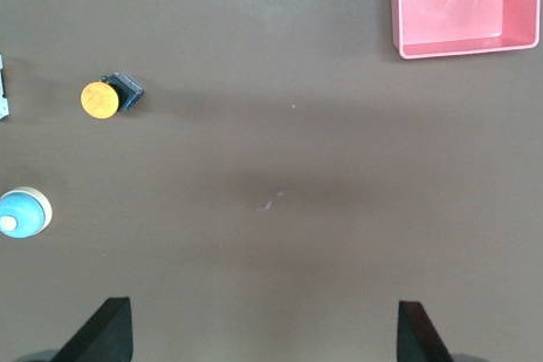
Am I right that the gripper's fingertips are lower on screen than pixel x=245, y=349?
no
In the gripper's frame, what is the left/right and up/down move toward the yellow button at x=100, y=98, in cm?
left by 20; up by 7
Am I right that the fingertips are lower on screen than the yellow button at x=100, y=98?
yes
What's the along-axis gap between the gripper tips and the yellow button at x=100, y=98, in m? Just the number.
0.32
